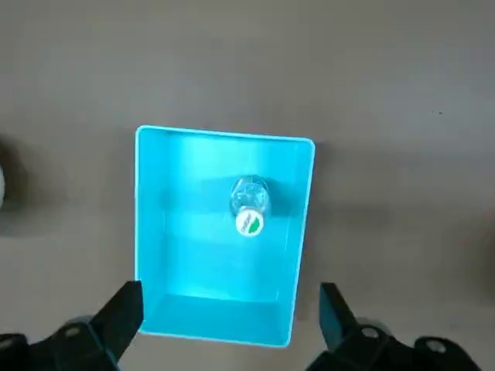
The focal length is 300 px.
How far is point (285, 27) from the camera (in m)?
0.464
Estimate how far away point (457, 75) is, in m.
0.468
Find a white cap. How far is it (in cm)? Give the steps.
Location: (250, 222)
Edges: (249, 208), (249, 236)
Size in the image = 236 - 208 = 28 px
Actual size ~ 3.2 cm
Distance = focal length * actual size / size in the image = 300 * 3.2 / 28 = 34.3 cm
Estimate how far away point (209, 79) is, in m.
0.484
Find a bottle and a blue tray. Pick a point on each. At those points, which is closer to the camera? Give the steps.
Bottle: pixel (250, 197), depth ~ 40.3 cm
Blue tray: pixel (217, 284), depth ~ 55.8 cm
Compare the depths: 40.3 < 55.8
Closer to the camera: bottle
